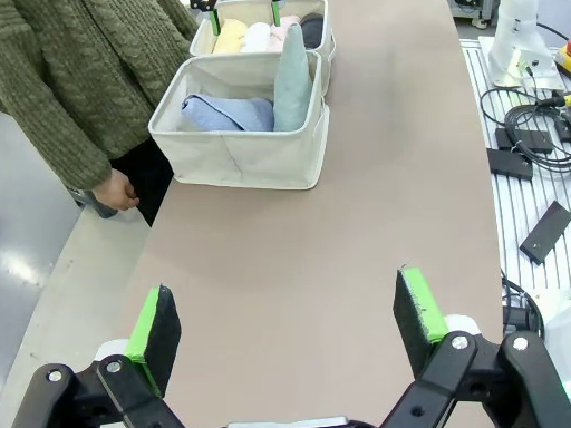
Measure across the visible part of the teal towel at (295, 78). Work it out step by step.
Real size ≈ 5.8 cm
Edges: (276, 77), (309, 79)
Apparent size = √((309 - 276)² + (79 - 77)²) = 33 px
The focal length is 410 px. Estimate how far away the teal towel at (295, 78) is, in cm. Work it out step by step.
Depth = focal length · real size / apparent size = 410 · 5.8 / 33 = 72.1 cm
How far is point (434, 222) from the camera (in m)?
0.598
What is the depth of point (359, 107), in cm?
79.0
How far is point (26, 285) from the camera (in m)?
1.807
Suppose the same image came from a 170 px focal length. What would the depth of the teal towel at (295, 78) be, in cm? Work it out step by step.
Depth = focal length · real size / apparent size = 170 · 5.8 / 33 = 29.9 cm
